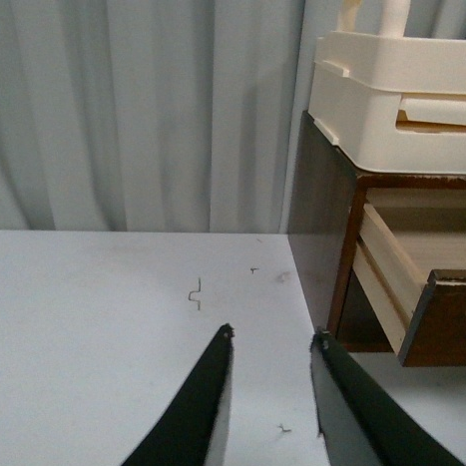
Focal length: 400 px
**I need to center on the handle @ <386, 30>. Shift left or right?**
Easy: right.

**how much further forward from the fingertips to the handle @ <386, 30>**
282 mm in the pointing direction.

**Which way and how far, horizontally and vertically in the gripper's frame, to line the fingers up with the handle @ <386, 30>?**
Move 118 mm to the right and 60 mm up.

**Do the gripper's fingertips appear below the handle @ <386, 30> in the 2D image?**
Yes.

